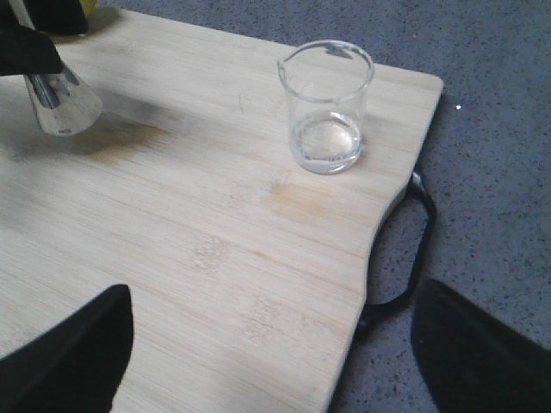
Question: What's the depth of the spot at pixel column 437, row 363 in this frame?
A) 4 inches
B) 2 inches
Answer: A

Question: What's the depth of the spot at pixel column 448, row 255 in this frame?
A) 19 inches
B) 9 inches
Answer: B

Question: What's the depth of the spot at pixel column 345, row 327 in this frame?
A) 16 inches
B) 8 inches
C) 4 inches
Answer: B

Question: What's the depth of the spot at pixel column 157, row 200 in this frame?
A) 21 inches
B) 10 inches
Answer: B

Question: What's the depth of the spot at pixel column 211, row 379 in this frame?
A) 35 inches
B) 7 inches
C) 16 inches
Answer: B

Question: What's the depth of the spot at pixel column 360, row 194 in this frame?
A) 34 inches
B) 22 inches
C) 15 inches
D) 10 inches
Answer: D

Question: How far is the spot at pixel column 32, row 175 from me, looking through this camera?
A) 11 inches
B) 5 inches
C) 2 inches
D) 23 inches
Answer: A

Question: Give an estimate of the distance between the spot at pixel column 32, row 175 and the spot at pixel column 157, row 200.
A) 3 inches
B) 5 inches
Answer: A

